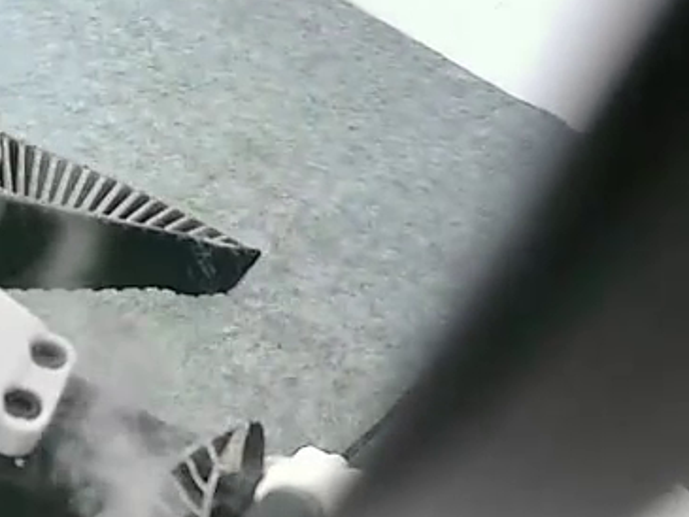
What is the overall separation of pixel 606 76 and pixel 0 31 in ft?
1.17

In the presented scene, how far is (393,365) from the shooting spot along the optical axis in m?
0.35

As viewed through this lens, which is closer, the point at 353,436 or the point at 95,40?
the point at 353,436

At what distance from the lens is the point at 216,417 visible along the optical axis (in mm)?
319

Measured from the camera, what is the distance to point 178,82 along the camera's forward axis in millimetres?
486

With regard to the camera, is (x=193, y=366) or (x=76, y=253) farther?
(x=193, y=366)

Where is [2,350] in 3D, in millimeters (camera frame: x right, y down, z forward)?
(-51, 14, 130)

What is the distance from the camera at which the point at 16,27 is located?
0.50 metres

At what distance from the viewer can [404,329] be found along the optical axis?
36.8 centimetres

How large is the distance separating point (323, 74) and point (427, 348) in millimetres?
221

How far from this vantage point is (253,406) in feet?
1.07

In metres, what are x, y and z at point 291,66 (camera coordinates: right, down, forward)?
(-0.032, -0.115, 0.516)

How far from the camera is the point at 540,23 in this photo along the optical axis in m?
0.54

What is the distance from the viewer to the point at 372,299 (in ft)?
1.24

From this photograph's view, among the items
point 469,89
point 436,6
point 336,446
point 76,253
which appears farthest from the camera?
point 436,6

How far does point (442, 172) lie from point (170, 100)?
0.502 ft

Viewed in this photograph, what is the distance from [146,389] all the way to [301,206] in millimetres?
133

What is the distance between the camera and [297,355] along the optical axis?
348mm

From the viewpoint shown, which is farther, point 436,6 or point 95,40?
point 436,6

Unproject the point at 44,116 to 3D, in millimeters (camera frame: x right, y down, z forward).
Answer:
(-153, -72, 445)

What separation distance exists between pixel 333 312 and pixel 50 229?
0.678ft

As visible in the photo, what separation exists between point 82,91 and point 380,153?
6.41 inches

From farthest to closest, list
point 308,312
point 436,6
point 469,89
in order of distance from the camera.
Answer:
point 436,6 → point 469,89 → point 308,312
